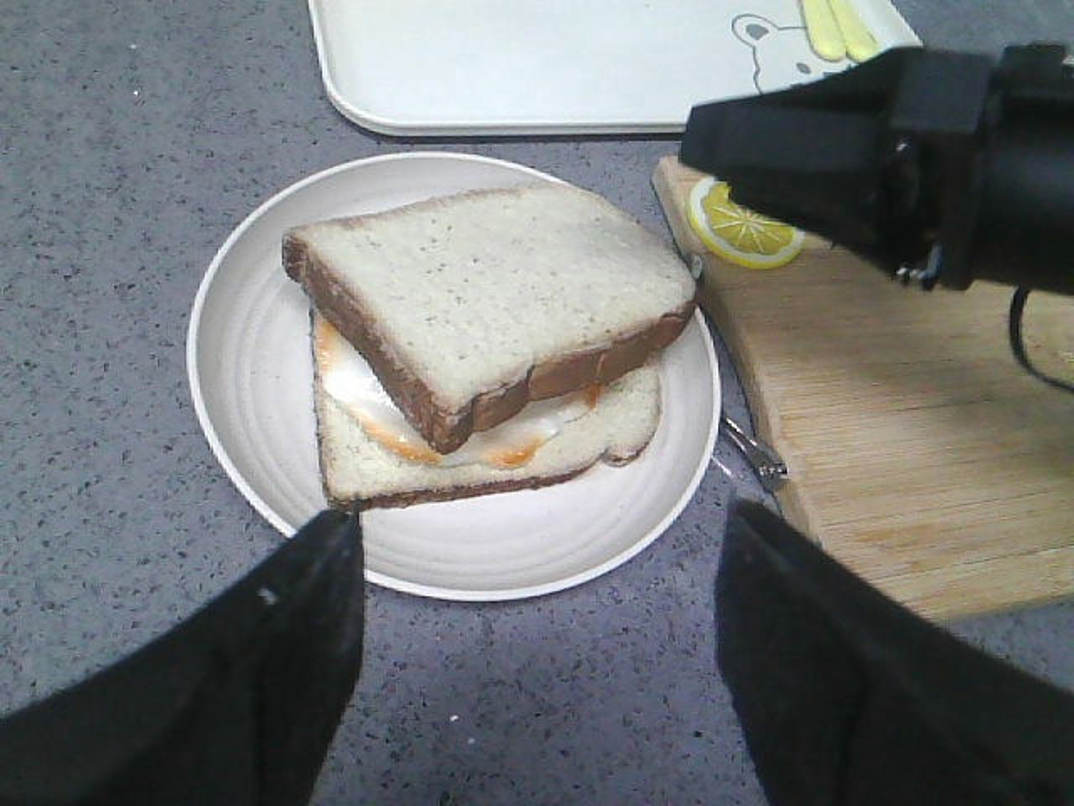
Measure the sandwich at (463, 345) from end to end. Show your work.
Real size ≈ 14.7 cm
Edge pixels: (313, 373), (693, 305)
Apparent size = sqrt((693 - 313)^2 + (373 - 305)^2) = 386 px
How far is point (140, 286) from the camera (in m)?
0.32
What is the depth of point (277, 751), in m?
0.09
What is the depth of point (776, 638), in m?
0.09
